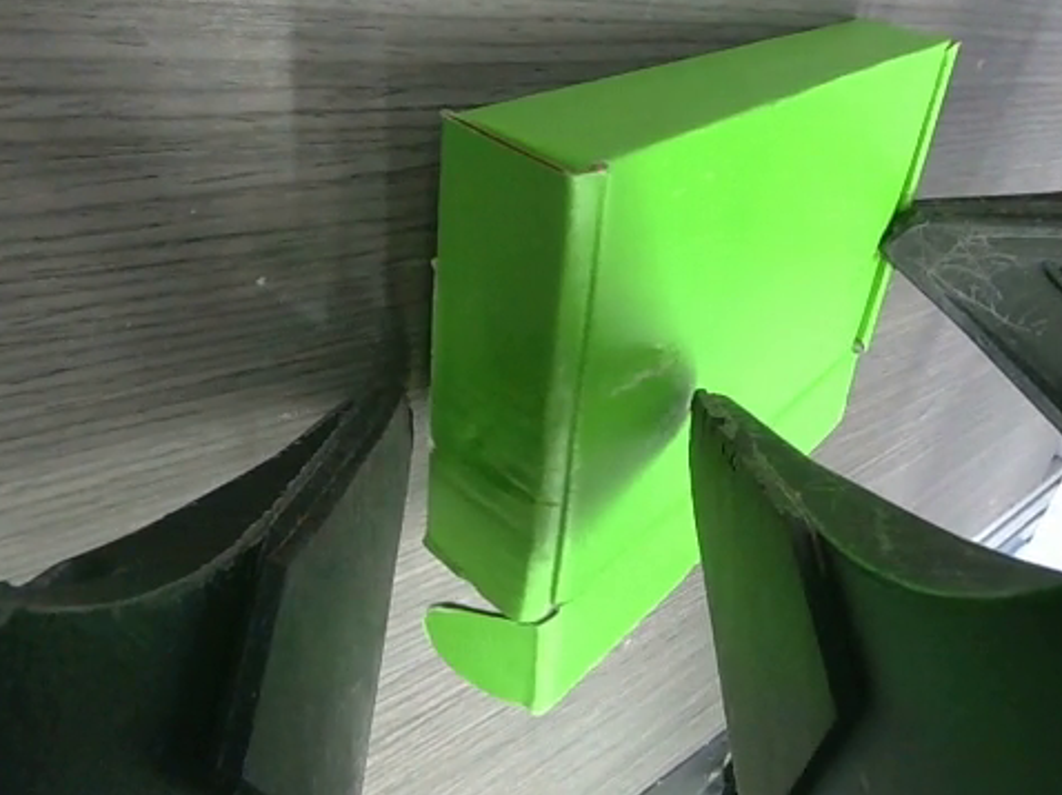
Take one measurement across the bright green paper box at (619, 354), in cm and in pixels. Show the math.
Real size ≈ 12.2 cm
Edge pixels: (515, 703), (709, 57)
Size in the image = √((709 - 515)² + (703 - 57)²) = 675 px
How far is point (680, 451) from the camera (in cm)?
16.2
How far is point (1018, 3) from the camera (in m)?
0.256
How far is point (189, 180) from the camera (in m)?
0.114
